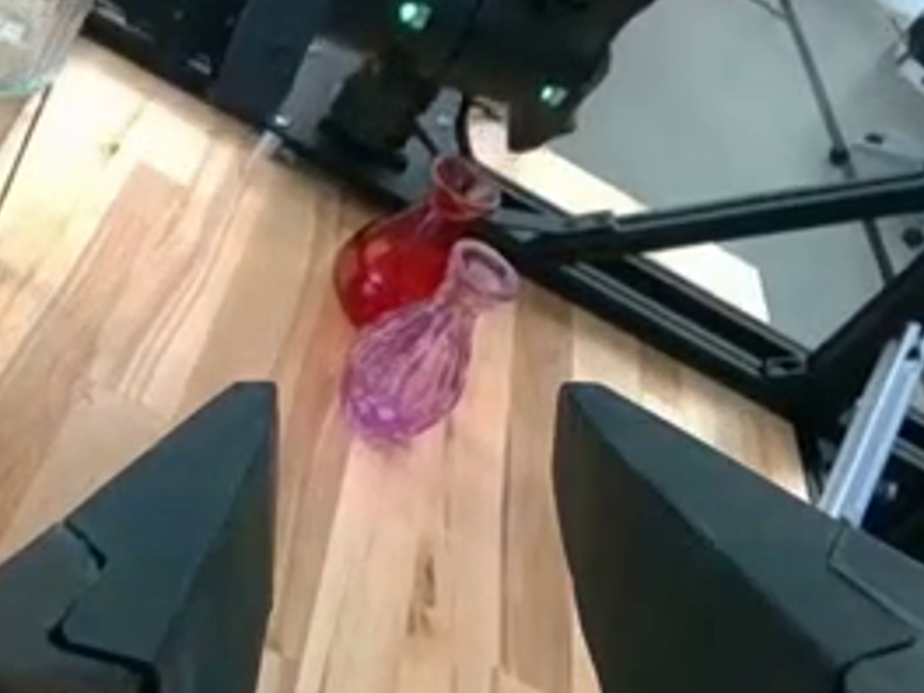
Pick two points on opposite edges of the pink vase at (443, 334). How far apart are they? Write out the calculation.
Real size ≈ 11.3 cm
Edges: (354, 424), (510, 268)
Apparent size = √((510 - 354)² + (424 - 268)²) = 221 px
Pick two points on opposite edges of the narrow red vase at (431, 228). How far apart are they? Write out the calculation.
Real size ≈ 10.7 cm
Edges: (344, 306), (488, 179)
Apparent size = √((488 - 344)² + (306 - 179)²) = 192 px
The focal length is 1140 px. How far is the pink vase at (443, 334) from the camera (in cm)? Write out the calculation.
Distance = focal length · real size / apparent size = 1140 · 11.3 / 221 = 58.3 cm
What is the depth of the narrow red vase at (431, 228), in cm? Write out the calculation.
Distance = focal length · real size / apparent size = 1140 · 10.7 / 192 = 63.5 cm
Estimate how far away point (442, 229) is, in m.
0.606
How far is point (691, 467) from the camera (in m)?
0.085
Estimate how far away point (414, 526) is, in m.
0.553
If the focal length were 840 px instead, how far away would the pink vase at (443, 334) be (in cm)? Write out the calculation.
Distance = focal length · real size / apparent size = 840 · 11.3 / 221 = 43.0 cm
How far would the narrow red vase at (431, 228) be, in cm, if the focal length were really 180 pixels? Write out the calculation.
Distance = focal length · real size / apparent size = 180 · 10.7 / 192 = 10.0 cm
